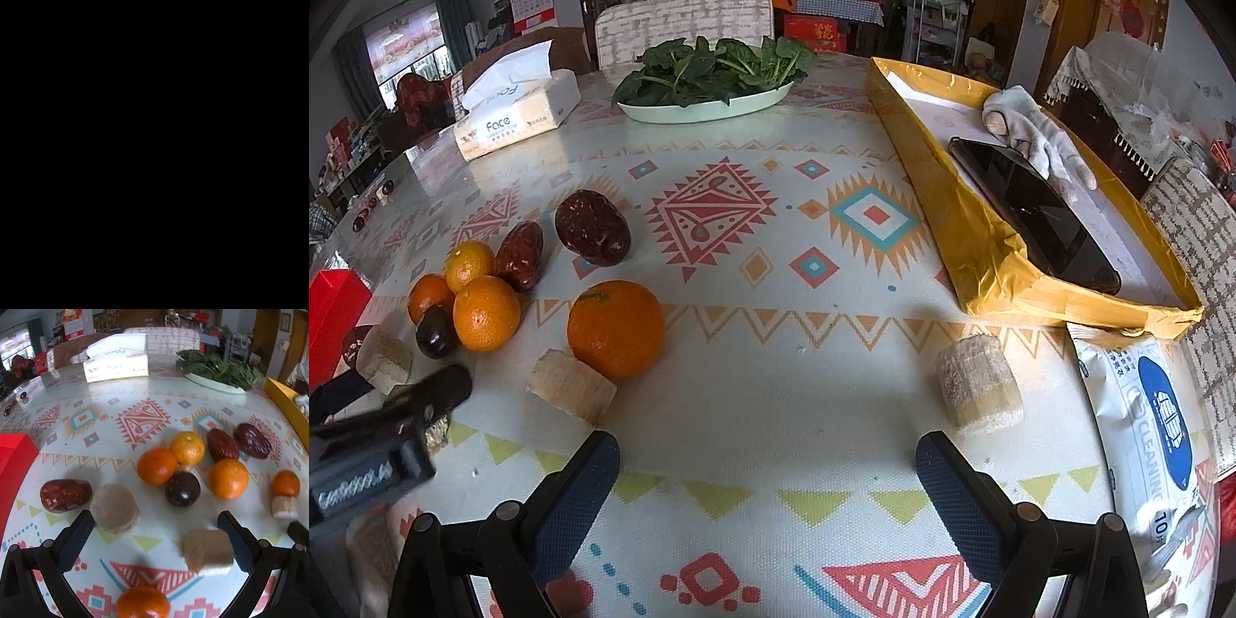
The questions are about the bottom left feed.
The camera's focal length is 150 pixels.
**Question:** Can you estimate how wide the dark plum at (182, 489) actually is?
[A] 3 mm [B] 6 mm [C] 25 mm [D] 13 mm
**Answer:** C

